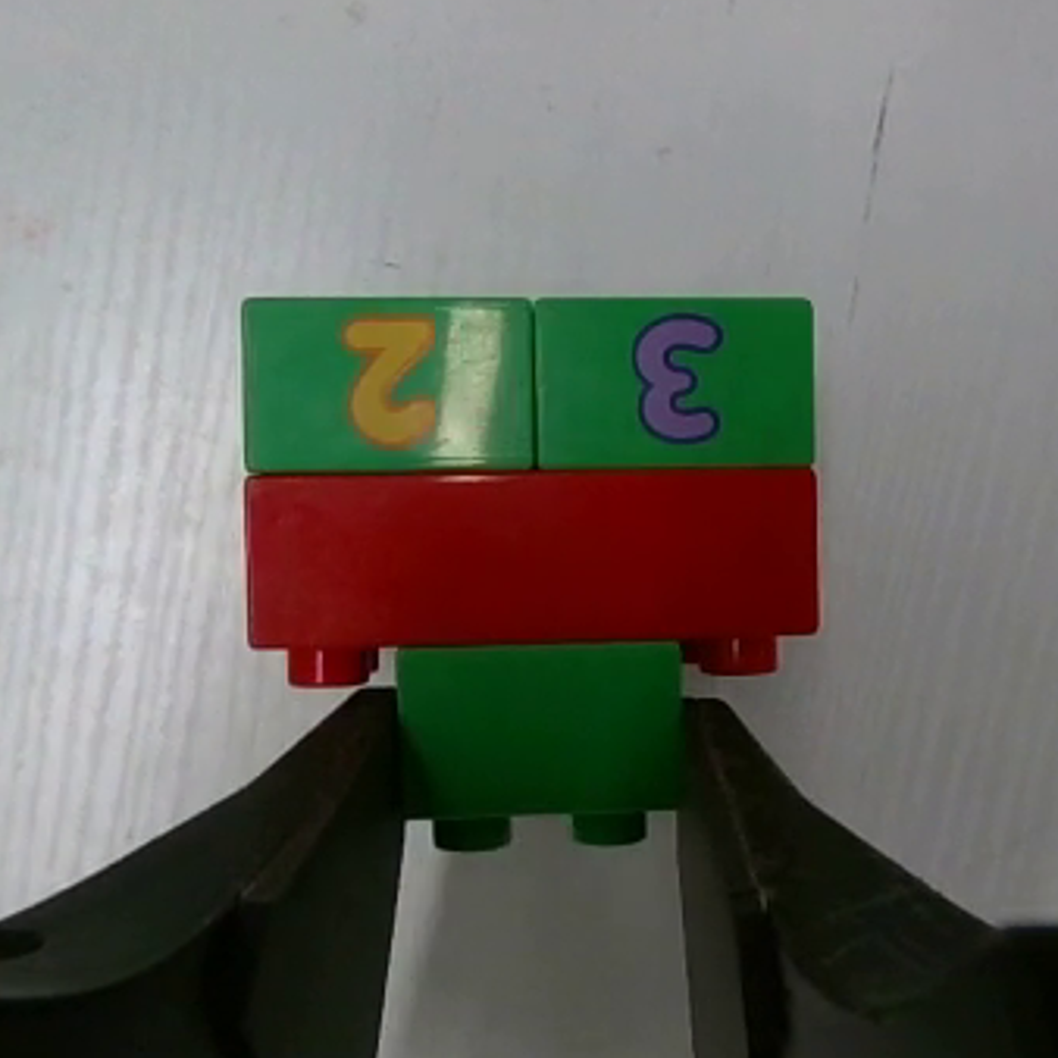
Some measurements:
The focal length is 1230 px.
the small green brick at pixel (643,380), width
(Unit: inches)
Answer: 0.7 inches
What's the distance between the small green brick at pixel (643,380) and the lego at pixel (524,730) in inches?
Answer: 1.6 inches
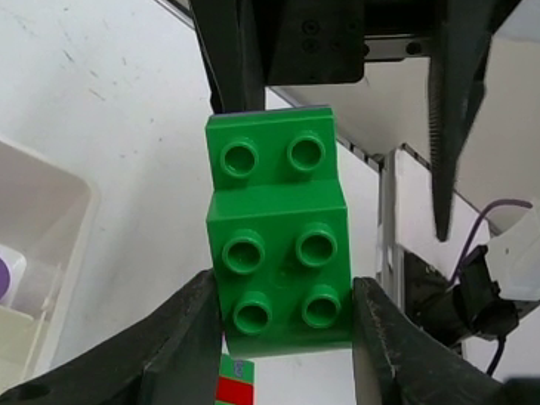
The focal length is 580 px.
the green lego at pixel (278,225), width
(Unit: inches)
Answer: 1.2 inches
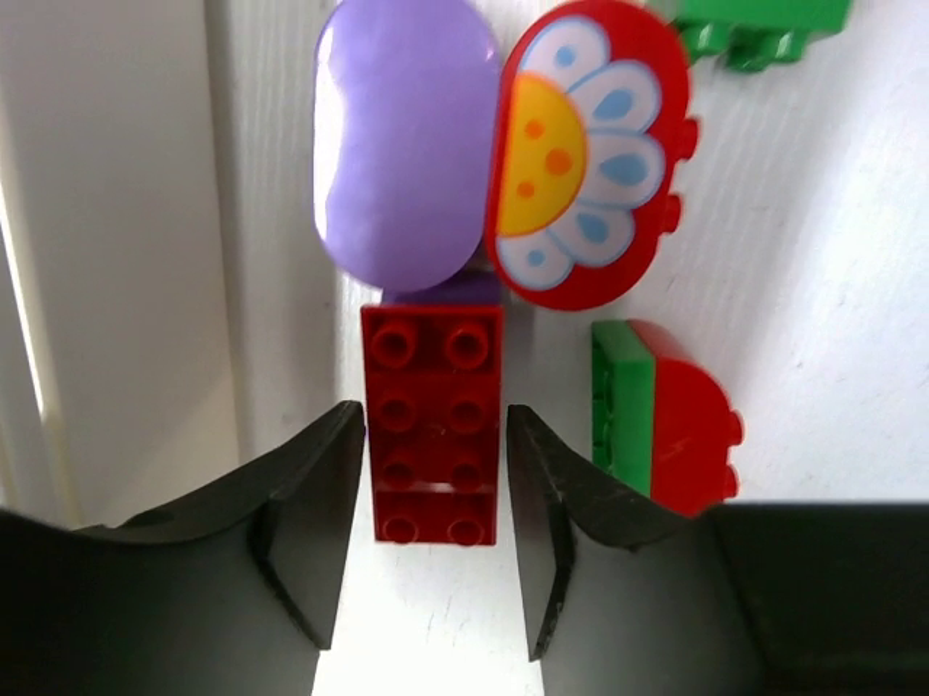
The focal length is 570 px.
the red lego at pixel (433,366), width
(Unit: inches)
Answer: 1.2 inches
